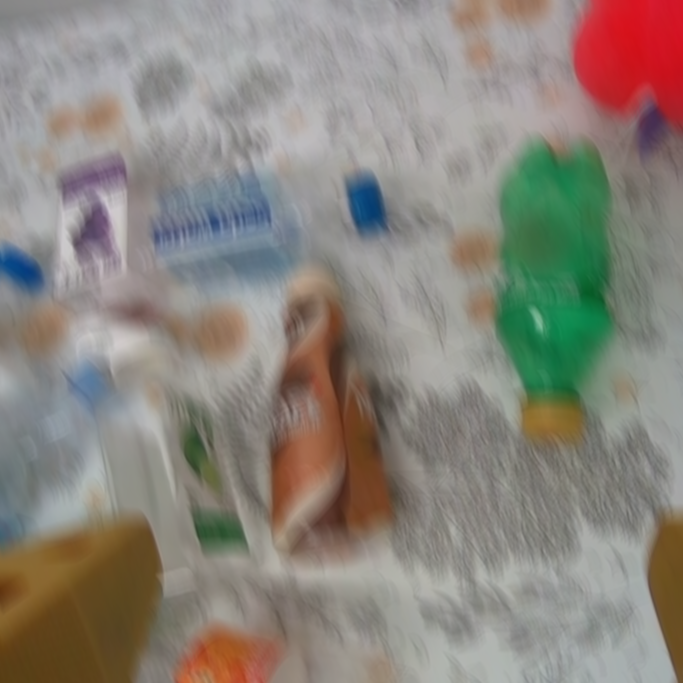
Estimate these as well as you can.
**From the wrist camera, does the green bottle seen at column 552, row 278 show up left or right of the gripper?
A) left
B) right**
B

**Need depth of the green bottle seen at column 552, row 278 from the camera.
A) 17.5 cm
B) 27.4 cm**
B

